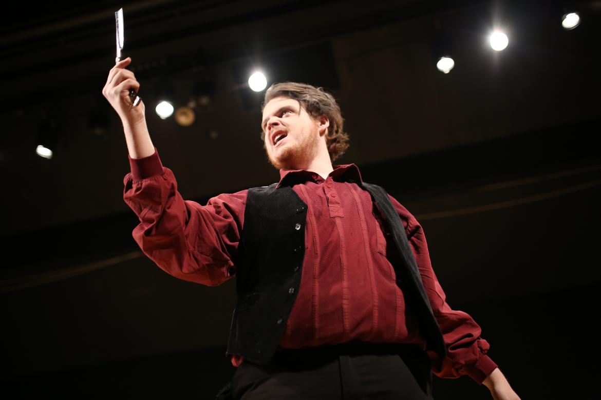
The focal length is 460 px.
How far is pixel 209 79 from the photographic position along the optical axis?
307 centimetres

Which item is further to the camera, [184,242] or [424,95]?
[424,95]

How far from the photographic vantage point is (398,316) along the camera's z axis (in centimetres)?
112

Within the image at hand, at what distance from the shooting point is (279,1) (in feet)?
9.36

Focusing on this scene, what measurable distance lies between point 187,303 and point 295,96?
2434 millimetres

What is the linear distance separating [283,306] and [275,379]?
0.16m

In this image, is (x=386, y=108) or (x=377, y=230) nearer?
(x=377, y=230)

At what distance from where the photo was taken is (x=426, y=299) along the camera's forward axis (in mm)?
1174

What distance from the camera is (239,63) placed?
304 cm

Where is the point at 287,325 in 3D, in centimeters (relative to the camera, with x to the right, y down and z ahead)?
(-3, 28, 105)

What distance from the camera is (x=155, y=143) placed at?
342 cm

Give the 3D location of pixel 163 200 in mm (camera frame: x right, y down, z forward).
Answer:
(-297, 1, 1002)

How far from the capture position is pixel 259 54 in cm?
299

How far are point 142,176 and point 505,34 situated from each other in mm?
2524

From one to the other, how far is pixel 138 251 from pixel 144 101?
1.13m

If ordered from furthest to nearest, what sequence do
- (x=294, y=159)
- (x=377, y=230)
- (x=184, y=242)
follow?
(x=294, y=159) → (x=377, y=230) → (x=184, y=242)

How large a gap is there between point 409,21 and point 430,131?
75 centimetres

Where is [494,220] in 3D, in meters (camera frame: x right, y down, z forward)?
(1.43, 0.15, 3.40)

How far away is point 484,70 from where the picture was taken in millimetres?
3053

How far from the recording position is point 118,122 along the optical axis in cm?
329

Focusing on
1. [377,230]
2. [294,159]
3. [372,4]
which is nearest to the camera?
[377,230]

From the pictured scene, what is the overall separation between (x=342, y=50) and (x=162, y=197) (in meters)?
2.36

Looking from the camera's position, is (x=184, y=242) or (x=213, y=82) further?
(x=213, y=82)
